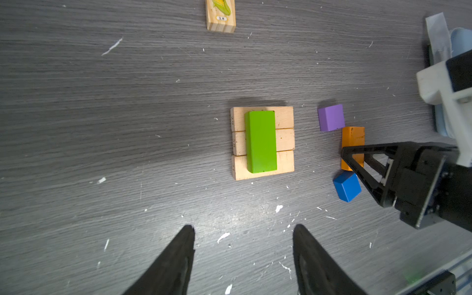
Operator: In camera terms, the target is the purple cube located at 330,115: what left/right, up/down and forward/back move should the green brick located at 261,148 make to get there? Use inches.
Robot: Right: 3.7 inches, up: 1.5 inches and forward: 1.6 inches
Operator: Hey, quick question: would the green brick located at 261,148 be too wide for the gripper if the fingers open to 3 inches?
Robot: No
